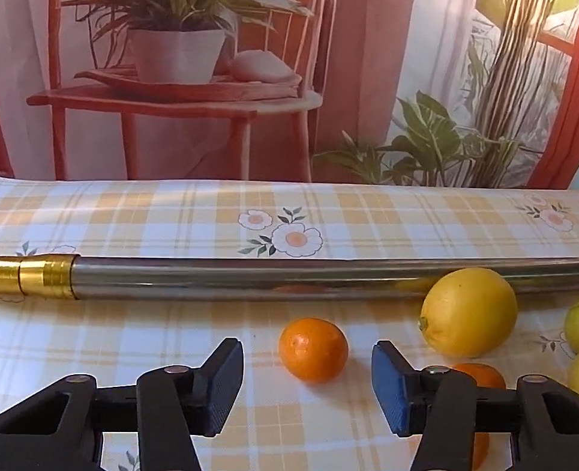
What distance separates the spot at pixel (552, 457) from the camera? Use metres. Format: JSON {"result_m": 0.058}
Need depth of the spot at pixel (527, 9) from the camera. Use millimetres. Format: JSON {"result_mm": 535}
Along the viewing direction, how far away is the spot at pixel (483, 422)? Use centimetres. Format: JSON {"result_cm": 8.8}
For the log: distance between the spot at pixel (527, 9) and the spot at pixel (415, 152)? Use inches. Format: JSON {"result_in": 11.9}
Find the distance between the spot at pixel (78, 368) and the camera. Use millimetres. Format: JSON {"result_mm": 238}
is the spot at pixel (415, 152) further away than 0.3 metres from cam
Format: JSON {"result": true}
